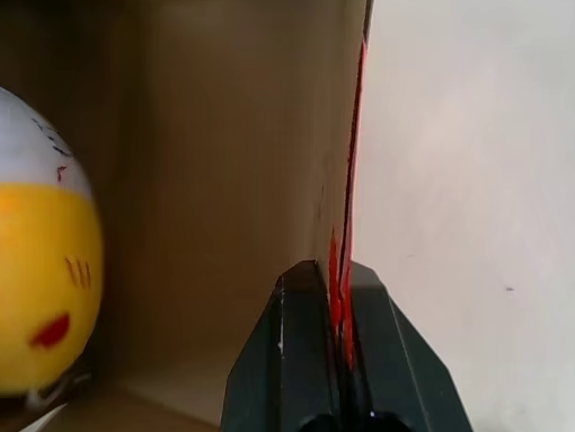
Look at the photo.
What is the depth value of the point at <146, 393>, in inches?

It's 4.7 inches away.

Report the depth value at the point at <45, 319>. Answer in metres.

Its depth is about 0.108 metres.

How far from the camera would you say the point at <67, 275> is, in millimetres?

Depth: 114 millimetres.

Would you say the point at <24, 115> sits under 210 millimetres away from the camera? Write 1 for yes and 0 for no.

1

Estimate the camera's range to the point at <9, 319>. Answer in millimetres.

The depth is 103 millimetres.

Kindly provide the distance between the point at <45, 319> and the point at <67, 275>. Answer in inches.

Somewhere around 0.5 inches.

